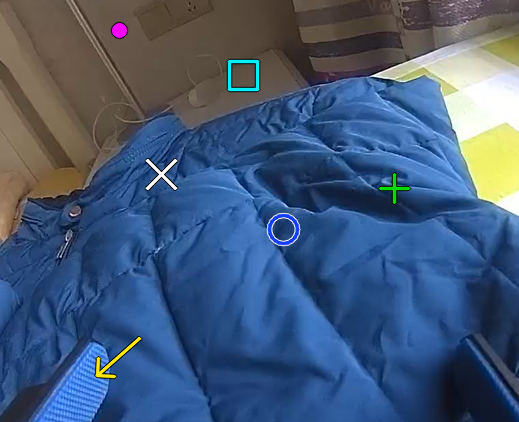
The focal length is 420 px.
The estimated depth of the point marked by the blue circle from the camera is 16.5cm.
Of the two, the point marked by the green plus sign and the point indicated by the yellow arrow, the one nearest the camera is the point indicated by the yellow arrow.
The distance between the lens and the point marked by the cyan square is 92.7cm.
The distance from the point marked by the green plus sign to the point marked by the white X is 18.9cm.
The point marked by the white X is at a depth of 29.7cm.
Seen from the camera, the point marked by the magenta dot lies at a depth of 92.8cm.
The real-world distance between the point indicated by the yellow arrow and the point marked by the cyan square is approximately 89.0cm.
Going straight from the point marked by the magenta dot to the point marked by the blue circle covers 95.3cm.
